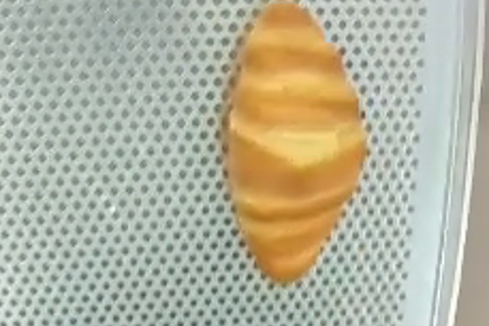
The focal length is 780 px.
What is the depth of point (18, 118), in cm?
39.8
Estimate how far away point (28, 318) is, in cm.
43.5
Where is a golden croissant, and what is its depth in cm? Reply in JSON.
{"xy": [293, 131], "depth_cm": 35.5}
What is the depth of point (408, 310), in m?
0.446
